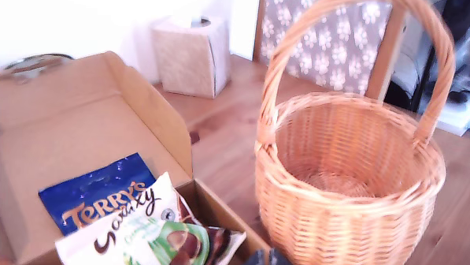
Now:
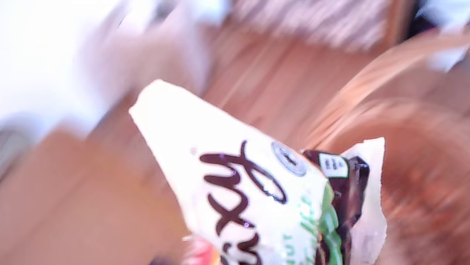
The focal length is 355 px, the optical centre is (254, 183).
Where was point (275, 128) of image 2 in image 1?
hidden
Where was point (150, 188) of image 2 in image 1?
[142, 120]
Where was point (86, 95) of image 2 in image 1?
hidden
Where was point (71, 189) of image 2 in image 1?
[78, 105]
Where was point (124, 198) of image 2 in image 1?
[118, 121]
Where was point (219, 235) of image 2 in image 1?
moved
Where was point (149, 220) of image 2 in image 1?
[132, 139]
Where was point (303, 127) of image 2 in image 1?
hidden
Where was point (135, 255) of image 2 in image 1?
[110, 159]
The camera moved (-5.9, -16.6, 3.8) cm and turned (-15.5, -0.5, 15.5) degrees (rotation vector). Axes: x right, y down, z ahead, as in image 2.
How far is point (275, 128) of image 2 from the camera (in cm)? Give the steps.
Same point in image 1: hidden, so can't triangulate
Estimated depth ~ 51.6 cm
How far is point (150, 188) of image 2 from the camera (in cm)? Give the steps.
Same point in image 1: (142, 120)
Lens distortion: small
Corrected for the turn = (142, 120) rotated by (15.5, 0.5, -15.5) degrees = (110, 51)
Parallax in y = 51 - 188 = -137 px
Pixels from centre = 51 - 183 = -132 px
Depth = (focal length * move down - pixels from centre * move ahead) / parallax = (355 * (-16.6) - (-132) * 3.8) / (-137) = (-5893 - (-501.6)) / (-137) = -5391.4 / (-137) = 39.4 cm
